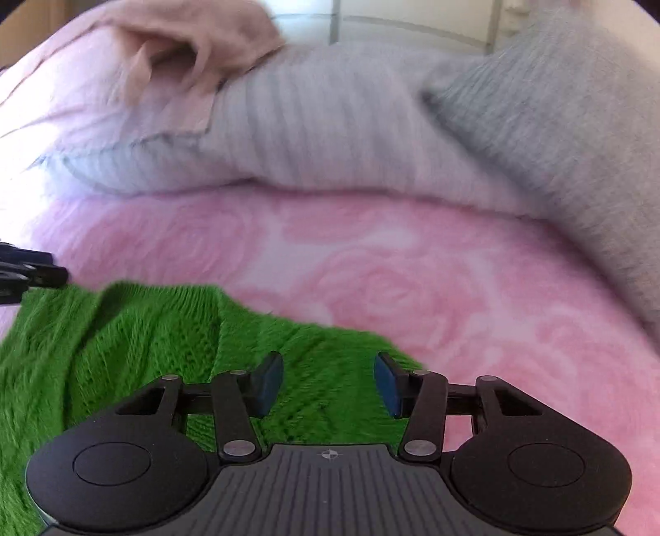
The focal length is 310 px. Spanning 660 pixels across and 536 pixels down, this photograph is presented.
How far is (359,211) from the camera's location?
0.842 ft

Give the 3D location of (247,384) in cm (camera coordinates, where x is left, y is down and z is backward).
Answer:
(2.7, 3.1, -9.1)

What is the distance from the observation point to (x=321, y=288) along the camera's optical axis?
7.71 inches

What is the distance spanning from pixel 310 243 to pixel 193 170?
0.152m

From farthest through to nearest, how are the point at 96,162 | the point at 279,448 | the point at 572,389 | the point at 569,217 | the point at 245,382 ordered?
1. the point at 96,162
2. the point at 569,217
3. the point at 572,389
4. the point at 245,382
5. the point at 279,448

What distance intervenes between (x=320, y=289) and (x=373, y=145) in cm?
14.8

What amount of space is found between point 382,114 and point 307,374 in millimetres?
231

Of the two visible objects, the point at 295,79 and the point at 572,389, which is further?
the point at 295,79

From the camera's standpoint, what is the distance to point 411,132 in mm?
247

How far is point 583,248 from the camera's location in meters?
0.223

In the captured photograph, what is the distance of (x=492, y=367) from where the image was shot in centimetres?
15.8

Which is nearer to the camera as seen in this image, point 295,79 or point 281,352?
point 281,352

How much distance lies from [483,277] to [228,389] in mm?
193

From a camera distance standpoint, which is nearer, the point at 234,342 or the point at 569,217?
the point at 234,342

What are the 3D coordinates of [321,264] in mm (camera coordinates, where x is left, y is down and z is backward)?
(8, -16, -211)

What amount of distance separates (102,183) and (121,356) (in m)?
0.269

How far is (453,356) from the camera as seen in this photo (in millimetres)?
164

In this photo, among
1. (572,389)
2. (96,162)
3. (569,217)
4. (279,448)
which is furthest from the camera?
(96,162)

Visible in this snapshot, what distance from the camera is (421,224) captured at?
248mm

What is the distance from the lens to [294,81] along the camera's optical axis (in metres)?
0.249

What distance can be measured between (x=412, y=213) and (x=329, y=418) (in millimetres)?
190

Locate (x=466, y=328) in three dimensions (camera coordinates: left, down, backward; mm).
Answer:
(-83, 26, -177)

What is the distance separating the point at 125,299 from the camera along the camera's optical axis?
0.172 metres
